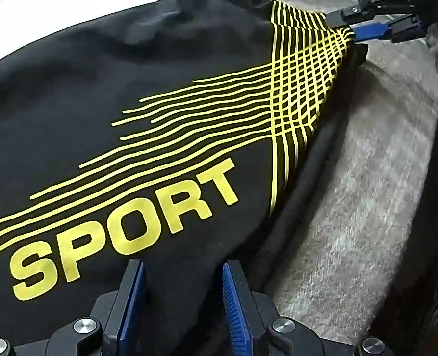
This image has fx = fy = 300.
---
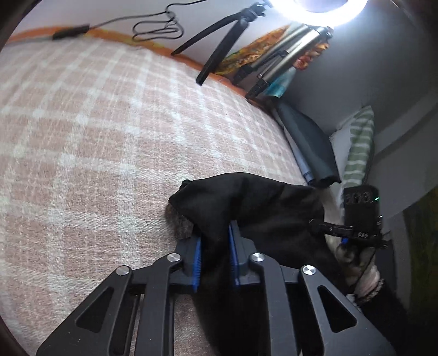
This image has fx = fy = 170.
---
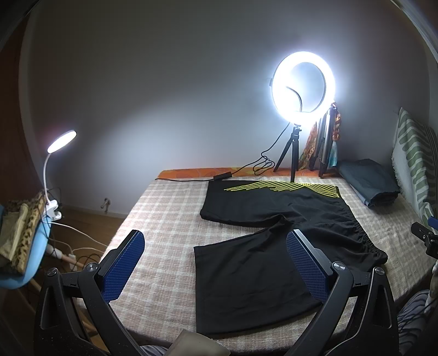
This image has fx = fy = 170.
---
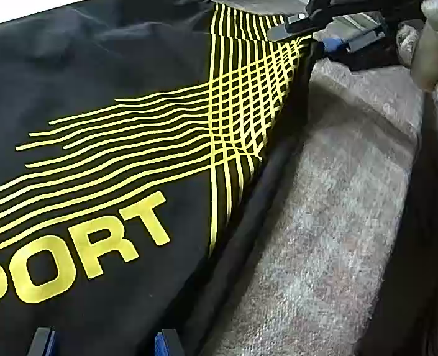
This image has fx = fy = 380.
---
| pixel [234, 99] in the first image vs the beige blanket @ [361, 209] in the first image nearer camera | the beige blanket @ [361, 209] in the first image |
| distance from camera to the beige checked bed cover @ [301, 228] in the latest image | 0.198 m |
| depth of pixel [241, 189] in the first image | 0.153 m |
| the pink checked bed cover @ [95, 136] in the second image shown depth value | 0.105 m |
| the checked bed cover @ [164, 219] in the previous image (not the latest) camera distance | 0.468 m |
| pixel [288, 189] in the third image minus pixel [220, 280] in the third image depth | 0.258 m |
